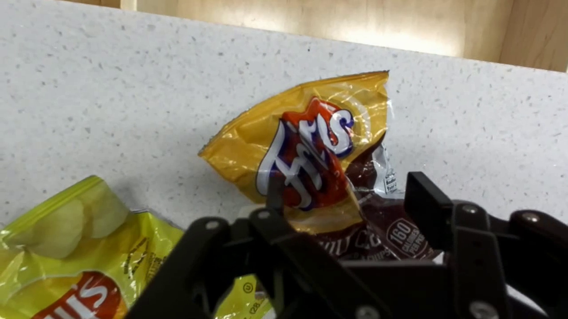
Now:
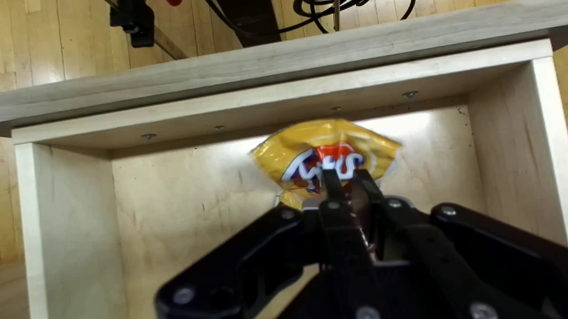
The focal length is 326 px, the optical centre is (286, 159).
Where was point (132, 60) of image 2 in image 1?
out of view
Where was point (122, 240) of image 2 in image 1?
out of view
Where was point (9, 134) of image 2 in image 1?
out of view
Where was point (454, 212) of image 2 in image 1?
on the gripper
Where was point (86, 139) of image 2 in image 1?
out of view
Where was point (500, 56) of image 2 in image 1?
out of view
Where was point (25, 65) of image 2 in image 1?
out of view
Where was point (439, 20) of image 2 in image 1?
out of view
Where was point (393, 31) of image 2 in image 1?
out of view
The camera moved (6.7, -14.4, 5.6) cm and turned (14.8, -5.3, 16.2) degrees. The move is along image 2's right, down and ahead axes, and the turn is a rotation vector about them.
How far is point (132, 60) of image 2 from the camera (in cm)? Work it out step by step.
In image 1: out of view, so can't triangulate
Estimated depth ≈ 113.0 cm
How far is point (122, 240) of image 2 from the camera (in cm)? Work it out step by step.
In image 1: out of view, so can't triangulate
Estimated depth ≈ 32.2 cm
